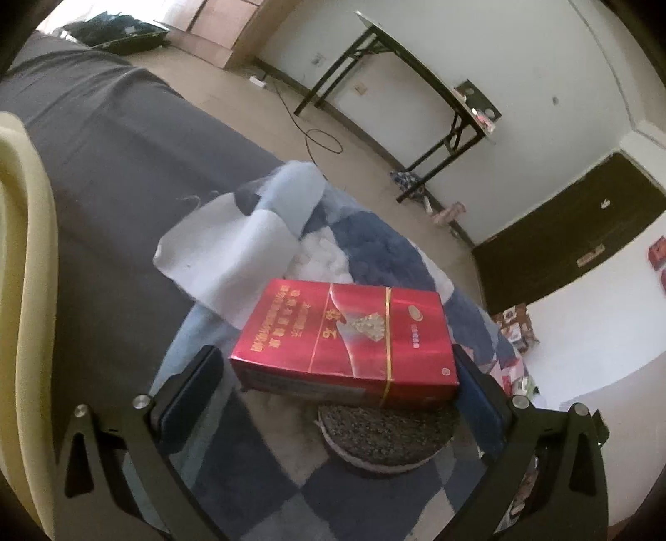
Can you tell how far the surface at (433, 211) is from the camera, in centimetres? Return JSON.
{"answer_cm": 205.0}

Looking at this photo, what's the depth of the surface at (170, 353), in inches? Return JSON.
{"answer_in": 3.8}

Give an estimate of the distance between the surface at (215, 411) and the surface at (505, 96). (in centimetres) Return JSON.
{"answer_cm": 231.3}

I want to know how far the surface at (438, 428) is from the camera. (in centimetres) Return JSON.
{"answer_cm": 8.9}

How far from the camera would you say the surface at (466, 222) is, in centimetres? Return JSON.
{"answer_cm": 224.3}

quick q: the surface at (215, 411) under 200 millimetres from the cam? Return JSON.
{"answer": true}

